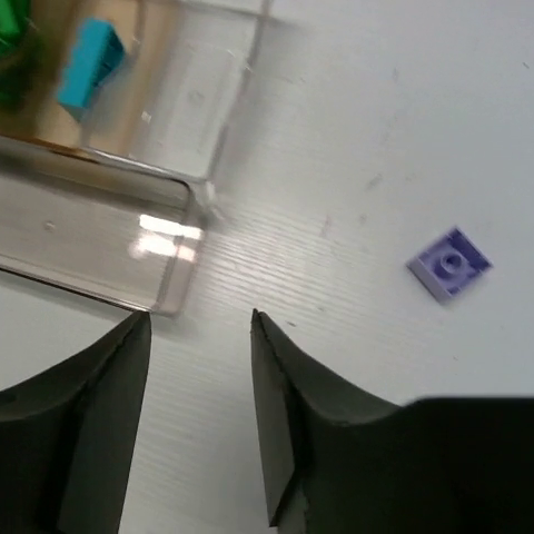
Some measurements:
[INFO] the cyan lego seen at (98, 55) horizontal offset from tool tip (cm; count right as positive): -8
[INFO] the small purple brick from gripper fingertips (cm): 18
[INFO] the cyan lego seen at (98, 55) approach depth from the jaw tips (cm): 22
